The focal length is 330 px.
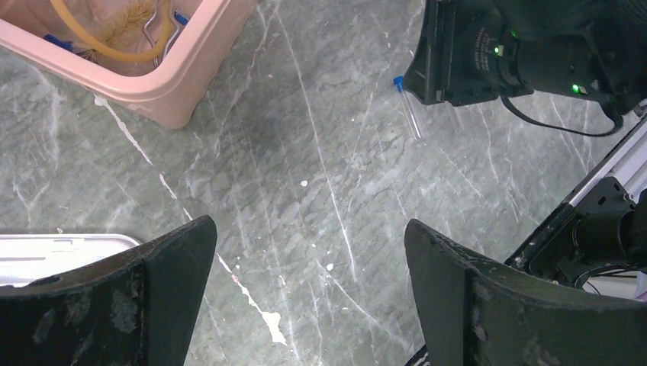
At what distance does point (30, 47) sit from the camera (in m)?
0.196

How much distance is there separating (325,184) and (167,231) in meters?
0.170

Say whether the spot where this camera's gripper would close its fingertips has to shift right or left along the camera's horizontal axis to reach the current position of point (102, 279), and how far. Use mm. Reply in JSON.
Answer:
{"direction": "left", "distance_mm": 46}

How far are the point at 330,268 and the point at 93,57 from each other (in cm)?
29.8

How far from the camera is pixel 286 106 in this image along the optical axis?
0.378 metres

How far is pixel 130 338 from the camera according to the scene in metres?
0.084

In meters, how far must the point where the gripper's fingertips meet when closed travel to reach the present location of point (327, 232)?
0.215

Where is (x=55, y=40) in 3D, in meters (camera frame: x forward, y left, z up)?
(0.284, 0.233, 0.126)

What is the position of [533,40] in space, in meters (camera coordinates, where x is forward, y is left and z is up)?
(0.205, -0.133, 0.091)

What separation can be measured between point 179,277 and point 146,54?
254 millimetres

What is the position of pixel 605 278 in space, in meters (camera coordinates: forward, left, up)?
(0.416, -0.362, -0.120)

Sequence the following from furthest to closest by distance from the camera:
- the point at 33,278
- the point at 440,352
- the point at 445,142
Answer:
the point at 445,142 → the point at 33,278 → the point at 440,352

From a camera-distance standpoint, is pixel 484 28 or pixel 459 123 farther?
pixel 459 123

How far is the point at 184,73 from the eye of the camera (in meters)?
0.219

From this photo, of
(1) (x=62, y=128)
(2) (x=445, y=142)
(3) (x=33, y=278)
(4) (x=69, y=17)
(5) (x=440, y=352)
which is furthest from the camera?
(2) (x=445, y=142)

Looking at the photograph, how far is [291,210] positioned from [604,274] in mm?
403

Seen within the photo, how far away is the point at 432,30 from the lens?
0.271 meters

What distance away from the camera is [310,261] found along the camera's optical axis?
0.352 metres

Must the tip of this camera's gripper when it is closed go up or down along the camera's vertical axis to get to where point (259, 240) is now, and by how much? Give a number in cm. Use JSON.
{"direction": "down", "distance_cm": 4.1}

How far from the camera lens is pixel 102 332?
7.3cm

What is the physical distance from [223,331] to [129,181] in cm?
17.6

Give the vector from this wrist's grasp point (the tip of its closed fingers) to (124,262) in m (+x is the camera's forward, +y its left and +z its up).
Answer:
(-0.059, 0.049, -0.004)

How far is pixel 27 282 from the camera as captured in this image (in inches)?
11.11

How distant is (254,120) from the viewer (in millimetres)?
366

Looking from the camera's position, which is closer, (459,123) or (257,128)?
(257,128)

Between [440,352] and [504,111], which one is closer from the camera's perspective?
[440,352]

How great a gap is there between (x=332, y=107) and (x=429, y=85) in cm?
12.8
